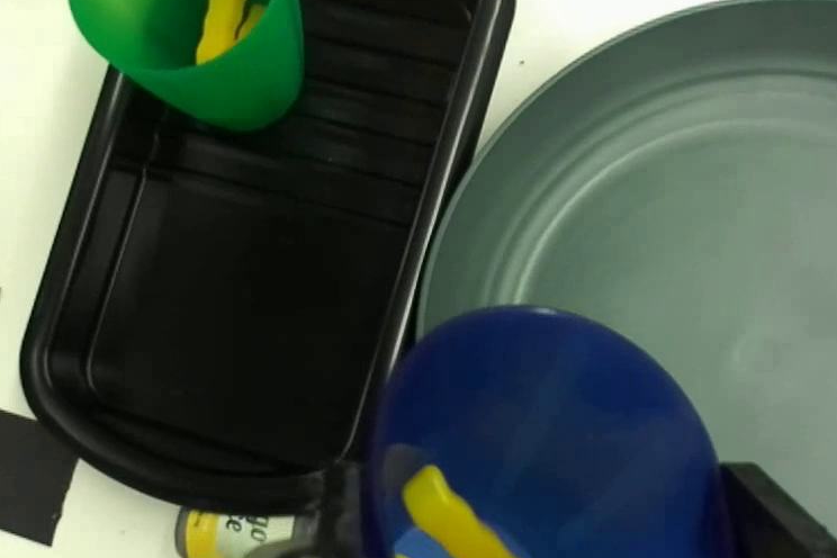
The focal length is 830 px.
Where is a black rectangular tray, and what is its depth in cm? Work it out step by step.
Position in the image: (224, 308)
Edge pixels: (79, 162), (418, 271)
Size in the image = √((418 − 79)² + (271 − 162)²) = 356 px
True size ≈ 14.5 cm
Distance from the camera = focal length × true size / size in the image = 830 × 14.5 / 356 = 33.8 cm
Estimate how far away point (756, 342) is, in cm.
31.2
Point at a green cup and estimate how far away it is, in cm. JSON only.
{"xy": [234, 91], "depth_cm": 30.1}
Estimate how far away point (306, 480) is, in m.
0.309
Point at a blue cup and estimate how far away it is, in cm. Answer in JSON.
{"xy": [529, 401], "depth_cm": 18.2}
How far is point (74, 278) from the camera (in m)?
0.334
